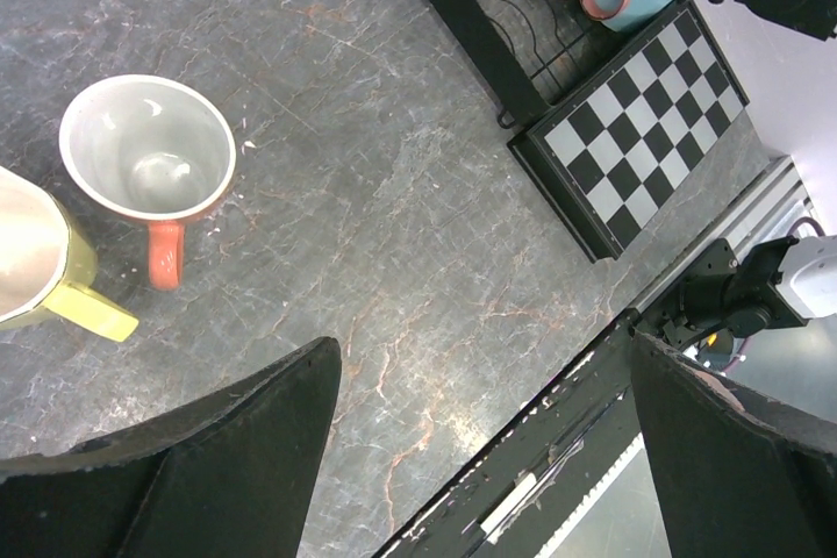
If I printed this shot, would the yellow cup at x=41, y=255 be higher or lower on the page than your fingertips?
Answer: higher
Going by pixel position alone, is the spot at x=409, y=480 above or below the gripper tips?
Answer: below
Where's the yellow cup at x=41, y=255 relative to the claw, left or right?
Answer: left
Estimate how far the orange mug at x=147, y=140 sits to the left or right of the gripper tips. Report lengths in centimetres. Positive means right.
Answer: -22.7
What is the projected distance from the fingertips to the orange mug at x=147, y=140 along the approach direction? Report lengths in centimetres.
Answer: 20.7
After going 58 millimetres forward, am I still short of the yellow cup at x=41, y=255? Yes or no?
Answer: yes
